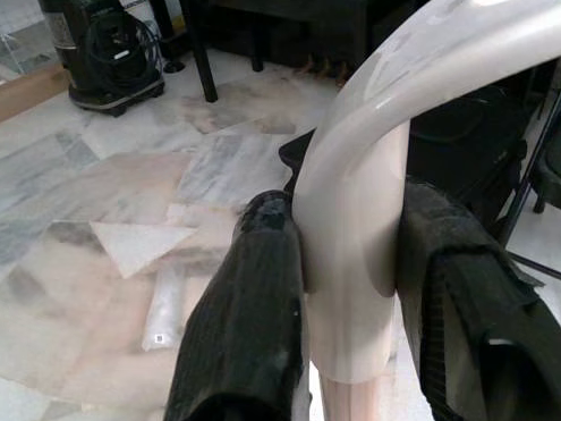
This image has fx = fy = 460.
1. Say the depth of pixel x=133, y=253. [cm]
Around 110.5cm.
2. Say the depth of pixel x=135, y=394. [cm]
Around 85.3cm.
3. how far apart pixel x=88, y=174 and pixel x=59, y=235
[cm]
Around 24.3cm.
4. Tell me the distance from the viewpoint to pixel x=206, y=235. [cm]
Around 111.6cm.
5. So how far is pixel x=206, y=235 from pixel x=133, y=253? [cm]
Around 17.8cm.
